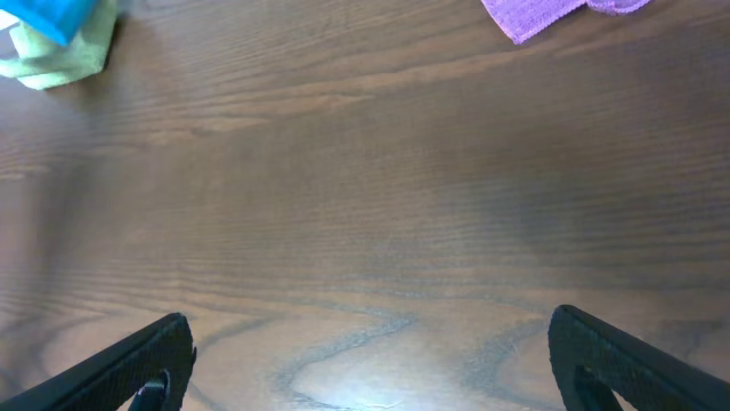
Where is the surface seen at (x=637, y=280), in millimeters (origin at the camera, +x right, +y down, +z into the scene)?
(154, 43, 205)

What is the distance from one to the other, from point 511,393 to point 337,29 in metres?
0.330

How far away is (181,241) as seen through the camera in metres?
0.348

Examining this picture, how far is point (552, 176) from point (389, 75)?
0.506ft

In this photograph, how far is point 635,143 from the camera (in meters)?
0.226

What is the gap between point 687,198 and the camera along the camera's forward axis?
0.208 meters

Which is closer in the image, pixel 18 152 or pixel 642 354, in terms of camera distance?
pixel 642 354

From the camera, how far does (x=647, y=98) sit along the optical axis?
0.231 metres

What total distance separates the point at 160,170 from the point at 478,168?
0.324 m

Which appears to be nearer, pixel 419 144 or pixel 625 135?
pixel 625 135

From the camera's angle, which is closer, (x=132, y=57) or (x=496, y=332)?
(x=496, y=332)

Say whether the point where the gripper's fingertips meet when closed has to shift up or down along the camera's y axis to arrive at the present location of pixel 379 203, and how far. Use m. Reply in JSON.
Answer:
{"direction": "up", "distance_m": 0.035}

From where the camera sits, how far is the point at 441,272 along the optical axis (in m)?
0.248

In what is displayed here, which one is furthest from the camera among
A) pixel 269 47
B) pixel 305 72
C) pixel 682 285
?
pixel 269 47

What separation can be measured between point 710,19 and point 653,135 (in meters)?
0.084

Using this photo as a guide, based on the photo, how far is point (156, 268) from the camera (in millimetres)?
349

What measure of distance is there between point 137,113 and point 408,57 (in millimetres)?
334

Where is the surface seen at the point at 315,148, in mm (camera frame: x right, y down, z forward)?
(-40, -47, 320)

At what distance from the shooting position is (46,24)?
44.7 cm

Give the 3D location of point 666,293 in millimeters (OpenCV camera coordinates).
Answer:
(165, 49, 198)

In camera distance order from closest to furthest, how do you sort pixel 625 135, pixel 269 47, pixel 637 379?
pixel 637 379, pixel 625 135, pixel 269 47

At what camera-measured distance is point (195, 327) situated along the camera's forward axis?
312 mm

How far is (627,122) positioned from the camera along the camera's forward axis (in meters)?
0.231

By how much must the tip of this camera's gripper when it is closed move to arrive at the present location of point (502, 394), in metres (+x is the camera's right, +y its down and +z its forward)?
(0.082, 0.075, 0.118)

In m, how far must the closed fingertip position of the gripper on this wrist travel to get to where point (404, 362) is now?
0.161

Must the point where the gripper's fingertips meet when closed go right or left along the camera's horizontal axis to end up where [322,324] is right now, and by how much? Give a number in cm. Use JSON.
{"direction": "left", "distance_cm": 2.8}

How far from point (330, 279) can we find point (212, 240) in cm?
12.7
